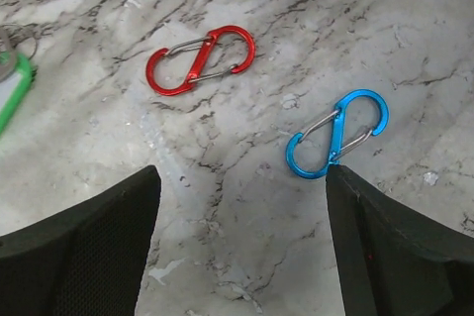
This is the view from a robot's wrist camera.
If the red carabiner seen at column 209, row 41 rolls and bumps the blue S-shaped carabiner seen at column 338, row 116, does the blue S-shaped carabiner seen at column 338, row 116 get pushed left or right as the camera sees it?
right
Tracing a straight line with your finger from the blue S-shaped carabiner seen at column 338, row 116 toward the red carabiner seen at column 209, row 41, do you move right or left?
left
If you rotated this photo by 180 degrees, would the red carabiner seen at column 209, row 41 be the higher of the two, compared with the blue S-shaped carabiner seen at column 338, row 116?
no
